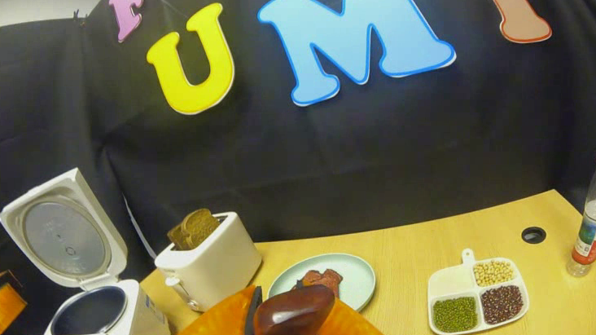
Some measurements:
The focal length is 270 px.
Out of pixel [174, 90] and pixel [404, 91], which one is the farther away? pixel [174, 90]
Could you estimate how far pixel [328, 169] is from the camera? 592 mm
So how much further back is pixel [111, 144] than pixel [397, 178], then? 341 mm
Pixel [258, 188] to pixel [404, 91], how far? 446 mm
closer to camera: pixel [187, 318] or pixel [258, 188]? pixel [187, 318]
